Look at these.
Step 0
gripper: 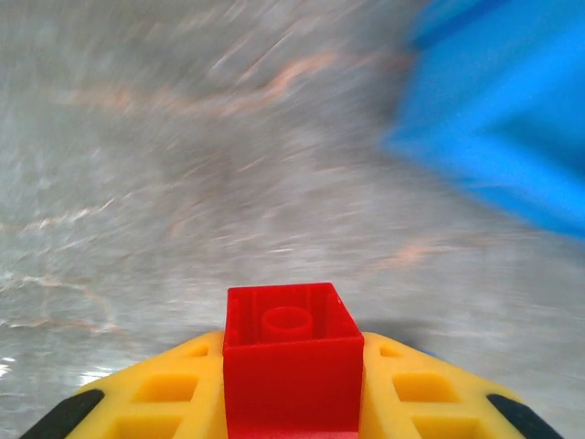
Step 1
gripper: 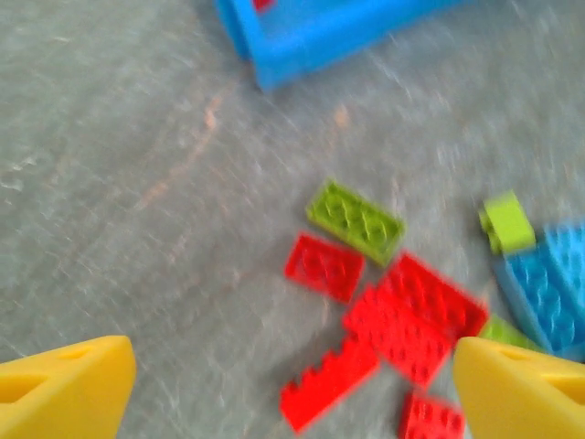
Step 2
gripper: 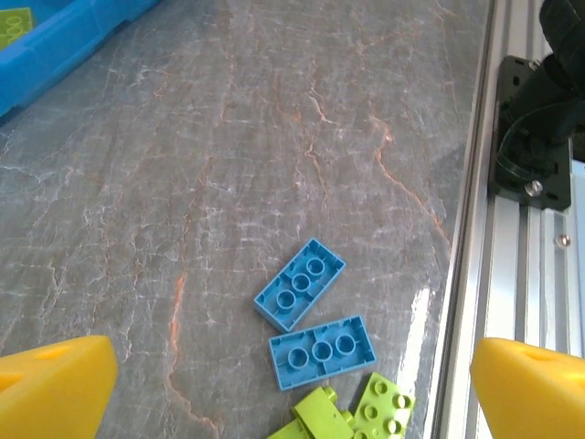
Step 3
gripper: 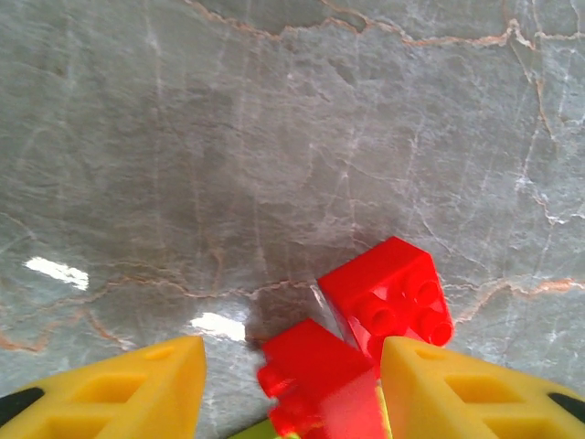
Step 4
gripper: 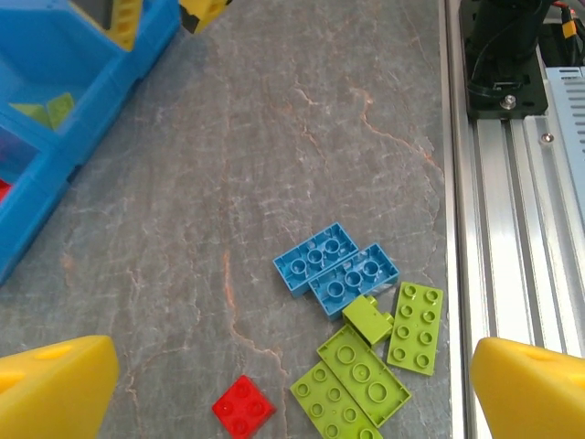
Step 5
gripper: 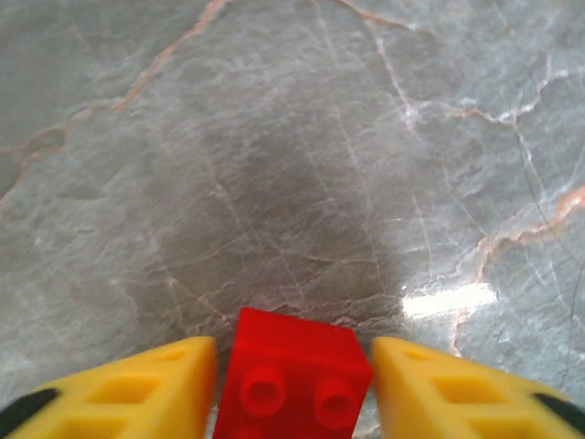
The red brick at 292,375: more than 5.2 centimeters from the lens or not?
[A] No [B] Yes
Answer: [B] Yes
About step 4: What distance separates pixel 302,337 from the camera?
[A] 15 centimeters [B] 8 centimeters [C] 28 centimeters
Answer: [C] 28 centimeters
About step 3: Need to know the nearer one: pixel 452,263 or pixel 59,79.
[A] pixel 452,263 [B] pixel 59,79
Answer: [B] pixel 59,79
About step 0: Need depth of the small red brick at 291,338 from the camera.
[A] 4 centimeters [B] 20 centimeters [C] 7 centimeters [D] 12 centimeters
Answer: [C] 7 centimeters
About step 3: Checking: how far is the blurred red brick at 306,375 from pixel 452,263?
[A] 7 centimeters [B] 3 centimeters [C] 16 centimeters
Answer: [A] 7 centimeters
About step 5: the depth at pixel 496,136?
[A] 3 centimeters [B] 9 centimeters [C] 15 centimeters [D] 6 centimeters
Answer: [B] 9 centimeters
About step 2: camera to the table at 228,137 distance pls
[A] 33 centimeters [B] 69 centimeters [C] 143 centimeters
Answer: [A] 33 centimeters
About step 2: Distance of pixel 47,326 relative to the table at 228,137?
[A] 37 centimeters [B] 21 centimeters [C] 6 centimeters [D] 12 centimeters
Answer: [B] 21 centimeters
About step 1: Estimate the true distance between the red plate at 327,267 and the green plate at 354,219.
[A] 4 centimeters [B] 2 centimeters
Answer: [A] 4 centimeters
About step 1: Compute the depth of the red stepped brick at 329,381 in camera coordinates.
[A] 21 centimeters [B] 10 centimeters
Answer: [A] 21 centimeters
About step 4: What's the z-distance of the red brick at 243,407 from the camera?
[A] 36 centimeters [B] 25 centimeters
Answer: [B] 25 centimeters
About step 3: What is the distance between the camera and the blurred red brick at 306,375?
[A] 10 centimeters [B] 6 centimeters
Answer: [A] 10 centimeters
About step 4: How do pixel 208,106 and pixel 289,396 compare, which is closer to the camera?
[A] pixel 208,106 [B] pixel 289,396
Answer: [B] pixel 289,396
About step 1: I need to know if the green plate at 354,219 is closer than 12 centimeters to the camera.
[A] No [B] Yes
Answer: [A] No
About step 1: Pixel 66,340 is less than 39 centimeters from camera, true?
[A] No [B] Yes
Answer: [B] Yes
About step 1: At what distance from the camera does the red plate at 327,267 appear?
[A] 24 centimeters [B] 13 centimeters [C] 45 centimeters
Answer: [A] 24 centimeters
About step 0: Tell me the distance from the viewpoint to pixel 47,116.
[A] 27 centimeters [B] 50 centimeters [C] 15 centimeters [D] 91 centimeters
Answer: [C] 15 centimeters
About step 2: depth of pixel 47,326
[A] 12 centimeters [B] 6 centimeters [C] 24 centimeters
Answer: [C] 24 centimeters
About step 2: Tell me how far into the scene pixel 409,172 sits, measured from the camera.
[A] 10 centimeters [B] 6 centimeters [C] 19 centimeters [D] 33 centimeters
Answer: [D] 33 centimeters
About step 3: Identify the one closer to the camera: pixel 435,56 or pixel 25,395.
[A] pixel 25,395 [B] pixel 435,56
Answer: [A] pixel 25,395
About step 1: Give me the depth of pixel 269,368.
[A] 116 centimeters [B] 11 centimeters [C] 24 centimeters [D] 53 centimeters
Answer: [C] 24 centimeters
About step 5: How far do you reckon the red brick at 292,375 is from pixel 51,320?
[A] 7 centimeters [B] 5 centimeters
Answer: [A] 7 centimeters
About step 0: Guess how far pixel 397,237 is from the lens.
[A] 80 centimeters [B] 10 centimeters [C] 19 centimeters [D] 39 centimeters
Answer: [C] 19 centimeters
